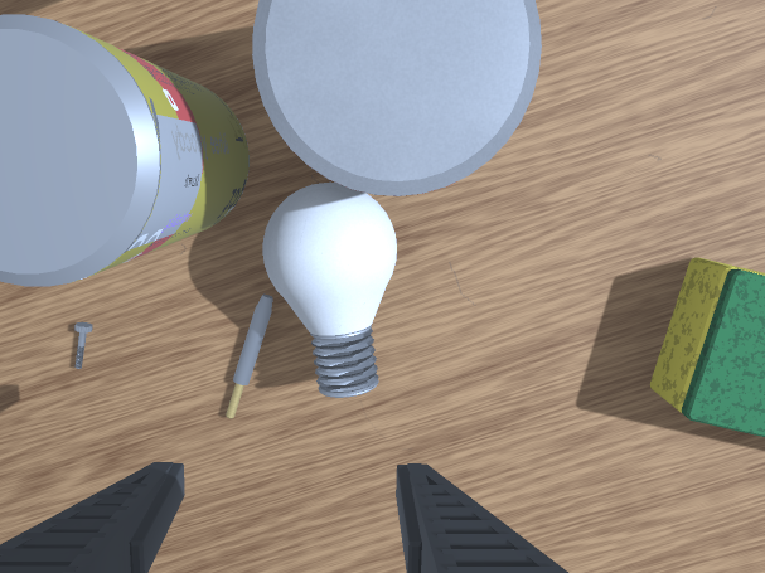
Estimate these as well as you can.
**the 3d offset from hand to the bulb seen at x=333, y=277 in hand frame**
Right 6mm; up 17mm; forward 110mm.

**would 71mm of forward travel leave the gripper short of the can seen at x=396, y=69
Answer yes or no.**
No.

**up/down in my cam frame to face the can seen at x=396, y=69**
Up.

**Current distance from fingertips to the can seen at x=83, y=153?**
91mm.

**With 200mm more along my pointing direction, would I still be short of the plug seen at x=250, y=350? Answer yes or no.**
No.

